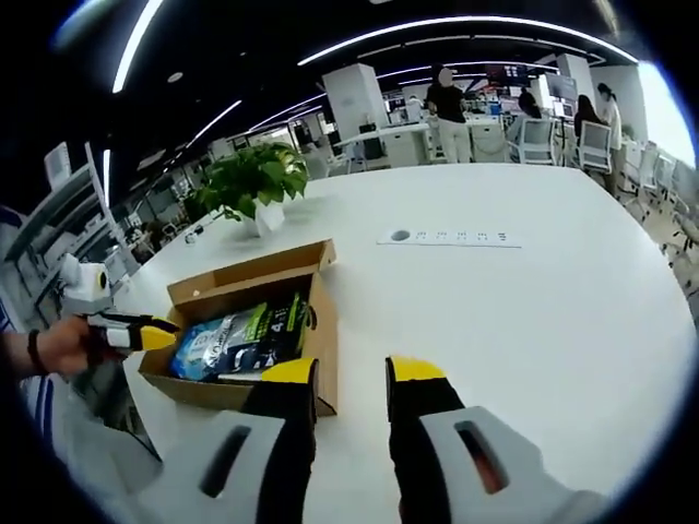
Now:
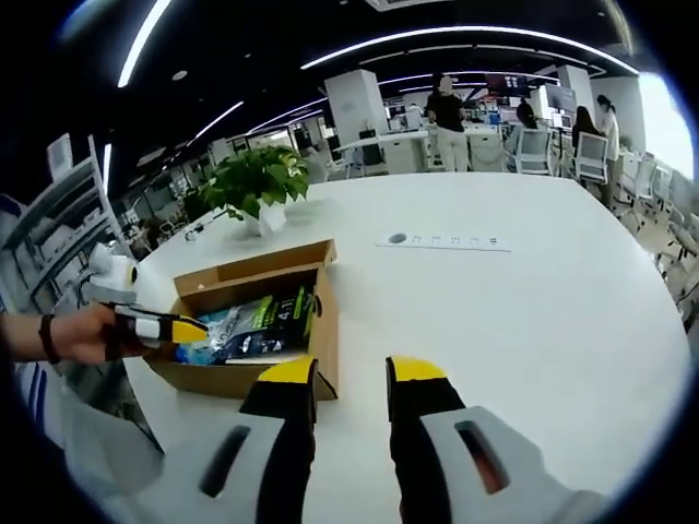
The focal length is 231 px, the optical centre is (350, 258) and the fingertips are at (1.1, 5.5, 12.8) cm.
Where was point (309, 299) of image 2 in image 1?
[304, 308]
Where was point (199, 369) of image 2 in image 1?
[193, 384]
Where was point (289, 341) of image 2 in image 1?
[282, 355]
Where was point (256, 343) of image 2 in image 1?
[248, 357]
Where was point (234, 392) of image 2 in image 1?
[229, 406]
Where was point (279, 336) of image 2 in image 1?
[272, 349]
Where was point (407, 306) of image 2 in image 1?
[411, 309]
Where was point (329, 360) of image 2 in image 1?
[325, 376]
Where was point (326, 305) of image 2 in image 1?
[320, 315]
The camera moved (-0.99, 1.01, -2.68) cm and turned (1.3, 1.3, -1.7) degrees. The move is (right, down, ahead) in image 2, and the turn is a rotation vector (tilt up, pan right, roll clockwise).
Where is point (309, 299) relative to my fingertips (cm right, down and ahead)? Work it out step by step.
In image 1: (304, 308)
Lens distortion: small
Without the rotation = (304, 308) rotated by (-1.3, -1.3, 1.7) degrees = (297, 312)
Parallax in y = 312 - 299 = 13 px
Pixels from centre = 312 - 258 = 54 px
Depth = (focal length * move down - pixels from centre * move ahead) / parallax = (231 * 1.01 - 54 * (-2.68)) / 13 = (233.31 - (-144.72)) / 13 = 378.03 / 13 = 29.1 cm
Right of the camera ~ -5.2 cm
Down from the camera ~ 5.4 cm
Offset = (right, down, depth) - fingertips = (-5.2, 5.4, 29.1) - (1.1, 5.5, 12.8) = (-6.3, -0.1, 16.3) cm
Between the fingers? no
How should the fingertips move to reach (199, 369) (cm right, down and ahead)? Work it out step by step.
In image 1: (193, 384)
Lens distortion: too large to triangulate
Estimated depth ~ 20.4 cm
Right of the camera ~ -17.7 cm
Down from the camera ~ 13.1 cm
Offset = (right, down, depth) - fingertips = (-17.7, 13.1, 20.4) - (1.1, 5.5, 12.8) = (-18.8, 7.6, 7.6) cm
Between the fingers? no
